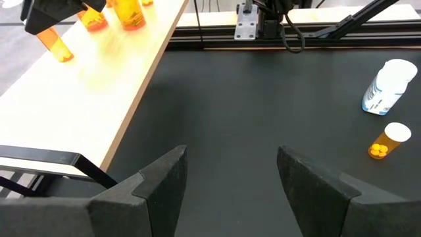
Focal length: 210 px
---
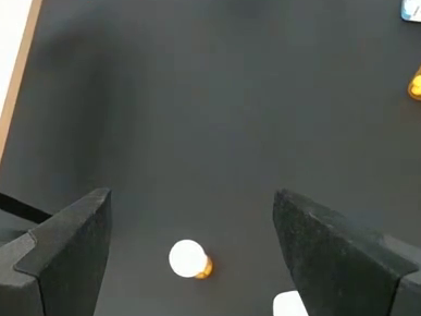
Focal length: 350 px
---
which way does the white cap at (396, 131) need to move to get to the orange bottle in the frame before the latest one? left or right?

left

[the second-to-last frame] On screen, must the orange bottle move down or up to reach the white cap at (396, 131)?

down

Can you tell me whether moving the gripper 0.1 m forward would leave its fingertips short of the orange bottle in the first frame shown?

yes

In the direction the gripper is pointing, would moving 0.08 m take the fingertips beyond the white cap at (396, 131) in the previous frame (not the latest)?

no

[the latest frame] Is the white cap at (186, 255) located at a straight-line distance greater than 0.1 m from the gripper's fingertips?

yes

